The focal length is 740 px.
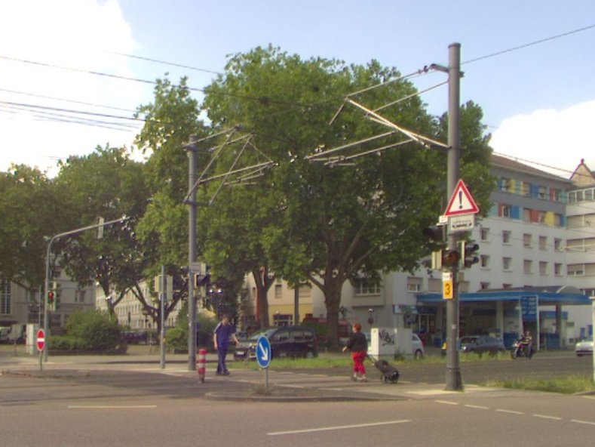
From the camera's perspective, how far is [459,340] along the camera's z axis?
255 feet

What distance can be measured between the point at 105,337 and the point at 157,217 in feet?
65.6

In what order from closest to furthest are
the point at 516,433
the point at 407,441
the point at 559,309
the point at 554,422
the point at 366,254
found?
the point at 407,441
the point at 516,433
the point at 554,422
the point at 366,254
the point at 559,309

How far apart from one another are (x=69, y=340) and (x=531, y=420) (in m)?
30.0

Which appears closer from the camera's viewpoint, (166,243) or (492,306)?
(166,243)

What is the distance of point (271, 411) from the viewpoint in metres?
12.5

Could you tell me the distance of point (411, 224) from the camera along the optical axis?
4811 centimetres

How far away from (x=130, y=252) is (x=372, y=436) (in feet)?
190

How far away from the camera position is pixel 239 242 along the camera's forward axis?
2125 inches

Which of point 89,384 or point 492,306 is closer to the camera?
point 89,384

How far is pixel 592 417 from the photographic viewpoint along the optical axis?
1365 cm

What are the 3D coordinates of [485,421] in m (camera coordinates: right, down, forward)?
(3.00, 3.11, 12.52)

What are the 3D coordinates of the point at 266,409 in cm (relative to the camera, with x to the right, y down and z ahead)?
(-53, 310, 1279)

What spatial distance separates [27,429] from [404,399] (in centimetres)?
789

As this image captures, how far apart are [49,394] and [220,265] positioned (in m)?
32.9

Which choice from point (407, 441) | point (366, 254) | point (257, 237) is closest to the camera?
point (407, 441)

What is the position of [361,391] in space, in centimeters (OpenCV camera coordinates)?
(137, 354, 1650)

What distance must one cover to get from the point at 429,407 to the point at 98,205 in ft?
184

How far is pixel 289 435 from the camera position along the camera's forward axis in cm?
1010

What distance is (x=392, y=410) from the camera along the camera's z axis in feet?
44.1

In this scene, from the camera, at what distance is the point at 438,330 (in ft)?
250

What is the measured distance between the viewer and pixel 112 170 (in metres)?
66.9

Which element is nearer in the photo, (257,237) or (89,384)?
(89,384)
